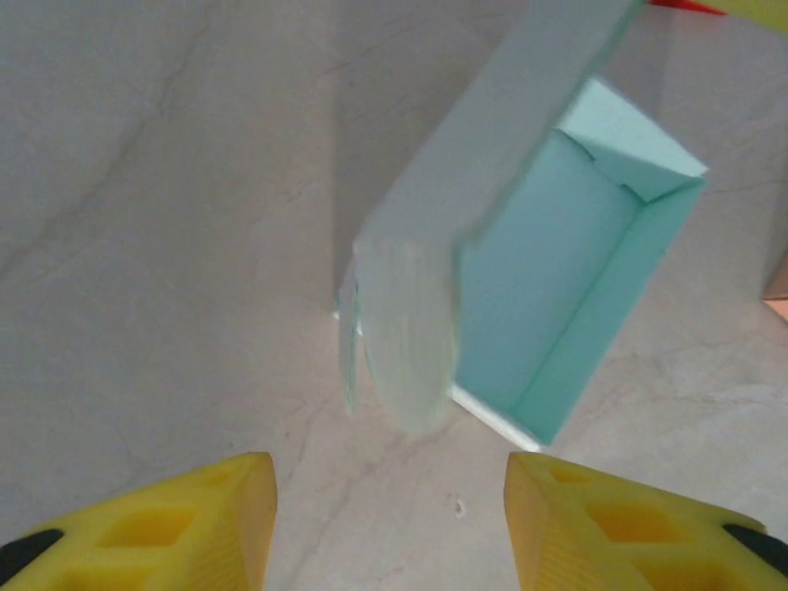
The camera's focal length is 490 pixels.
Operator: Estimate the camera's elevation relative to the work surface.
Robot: 22.9 cm
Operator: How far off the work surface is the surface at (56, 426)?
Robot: 0.0 cm
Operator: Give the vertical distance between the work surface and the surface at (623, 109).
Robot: 4.1 cm
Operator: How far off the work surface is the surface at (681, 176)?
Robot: 3.3 cm
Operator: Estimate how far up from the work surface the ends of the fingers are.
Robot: 13.5 cm
